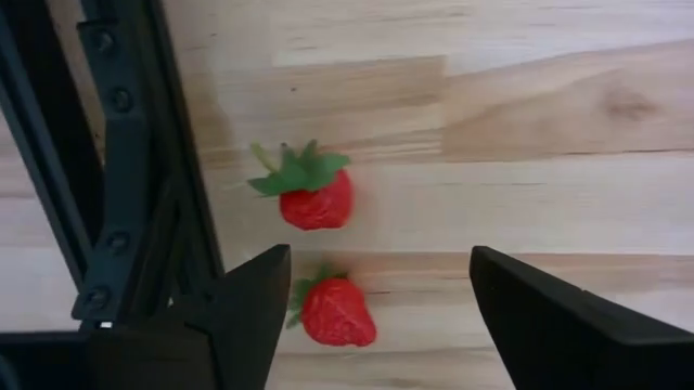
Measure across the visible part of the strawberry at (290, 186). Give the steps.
Real size ≈ 4.5 cm
Opposite edges: (255, 189), (351, 182)
Size in pixels = sqrt((351 - 255)^2 + (189 - 182)^2) = 96 px
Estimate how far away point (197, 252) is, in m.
0.173
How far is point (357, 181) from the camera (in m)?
0.163
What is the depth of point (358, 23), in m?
0.137
